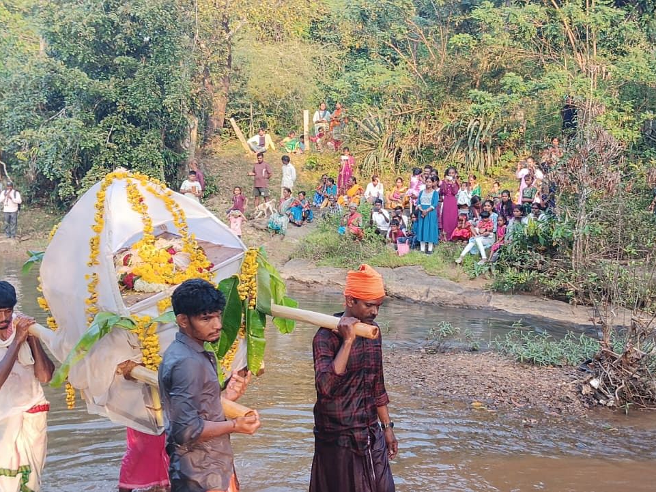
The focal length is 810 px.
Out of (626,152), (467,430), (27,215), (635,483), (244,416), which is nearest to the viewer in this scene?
(244,416)

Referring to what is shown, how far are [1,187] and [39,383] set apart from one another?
63.8 ft

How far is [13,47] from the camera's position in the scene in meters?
27.0

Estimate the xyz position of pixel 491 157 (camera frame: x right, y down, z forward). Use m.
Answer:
(4.17, -2.27, 20.66)

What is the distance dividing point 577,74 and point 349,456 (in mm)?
16443

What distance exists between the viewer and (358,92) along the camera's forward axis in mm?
23202

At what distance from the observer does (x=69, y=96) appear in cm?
2130

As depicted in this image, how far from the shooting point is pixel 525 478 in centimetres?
622

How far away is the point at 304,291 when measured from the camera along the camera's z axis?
52.5ft

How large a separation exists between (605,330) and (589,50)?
12.5 metres

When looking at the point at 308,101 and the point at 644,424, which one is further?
the point at 308,101

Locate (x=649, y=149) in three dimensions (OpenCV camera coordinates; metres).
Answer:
(7.29, -2.20, 18.18)

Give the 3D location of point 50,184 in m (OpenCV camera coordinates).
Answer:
(-8.03, -1.78, 23.93)

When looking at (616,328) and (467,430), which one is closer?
(467,430)

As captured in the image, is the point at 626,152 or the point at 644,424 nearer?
the point at 644,424

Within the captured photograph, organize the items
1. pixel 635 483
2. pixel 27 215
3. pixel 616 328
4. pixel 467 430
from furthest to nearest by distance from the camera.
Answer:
pixel 27 215, pixel 616 328, pixel 467 430, pixel 635 483

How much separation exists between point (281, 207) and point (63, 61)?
7098mm

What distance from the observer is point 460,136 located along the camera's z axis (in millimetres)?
21451

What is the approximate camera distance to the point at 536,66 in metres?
20.4

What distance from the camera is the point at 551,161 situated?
13.4m

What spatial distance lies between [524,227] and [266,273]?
9.91m

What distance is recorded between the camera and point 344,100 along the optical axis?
23735mm

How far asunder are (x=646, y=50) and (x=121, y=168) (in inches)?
641
